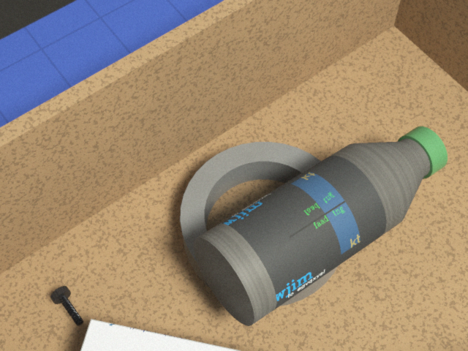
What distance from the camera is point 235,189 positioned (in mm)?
511

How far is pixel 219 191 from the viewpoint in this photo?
1.641 feet

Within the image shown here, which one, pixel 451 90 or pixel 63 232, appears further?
pixel 451 90

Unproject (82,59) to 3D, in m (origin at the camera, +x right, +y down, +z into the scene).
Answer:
(-0.113, -0.087, 0.571)

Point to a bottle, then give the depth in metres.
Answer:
(314, 222), 0.406 metres

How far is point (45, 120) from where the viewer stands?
39.9cm

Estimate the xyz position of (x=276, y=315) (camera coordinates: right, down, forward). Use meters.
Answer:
(0.026, 0.086, 0.467)

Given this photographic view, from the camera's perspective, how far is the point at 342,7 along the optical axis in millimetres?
510

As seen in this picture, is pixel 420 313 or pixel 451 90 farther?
pixel 451 90

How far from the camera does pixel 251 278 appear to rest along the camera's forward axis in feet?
1.276

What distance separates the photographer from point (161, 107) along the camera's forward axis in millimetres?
459

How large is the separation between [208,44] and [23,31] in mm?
208

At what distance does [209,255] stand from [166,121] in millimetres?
105

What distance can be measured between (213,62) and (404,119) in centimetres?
15.7

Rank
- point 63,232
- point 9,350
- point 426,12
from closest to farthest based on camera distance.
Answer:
point 9,350, point 63,232, point 426,12

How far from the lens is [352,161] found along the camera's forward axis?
0.430 meters

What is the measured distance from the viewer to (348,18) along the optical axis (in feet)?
1.727

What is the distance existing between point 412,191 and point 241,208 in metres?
0.118
